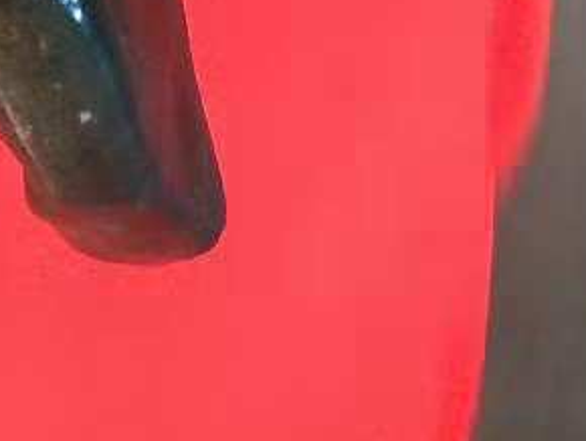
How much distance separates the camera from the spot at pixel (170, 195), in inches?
4in

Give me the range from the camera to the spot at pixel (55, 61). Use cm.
6cm

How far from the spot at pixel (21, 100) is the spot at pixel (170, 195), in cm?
3cm

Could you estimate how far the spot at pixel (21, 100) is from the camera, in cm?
6cm

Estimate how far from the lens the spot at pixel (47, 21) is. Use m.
0.06m

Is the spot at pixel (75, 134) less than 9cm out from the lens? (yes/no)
yes

